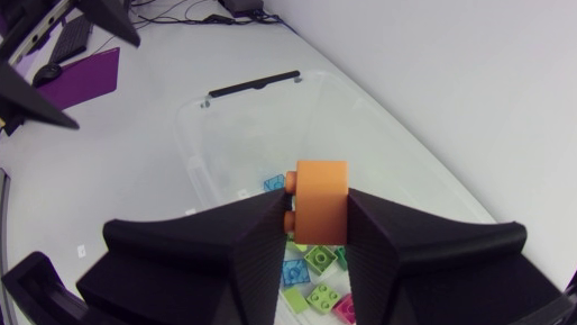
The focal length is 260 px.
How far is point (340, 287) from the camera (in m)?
0.282
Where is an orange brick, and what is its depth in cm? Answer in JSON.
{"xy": [323, 189], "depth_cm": 8.7}
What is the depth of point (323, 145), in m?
0.333
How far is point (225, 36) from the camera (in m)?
0.708
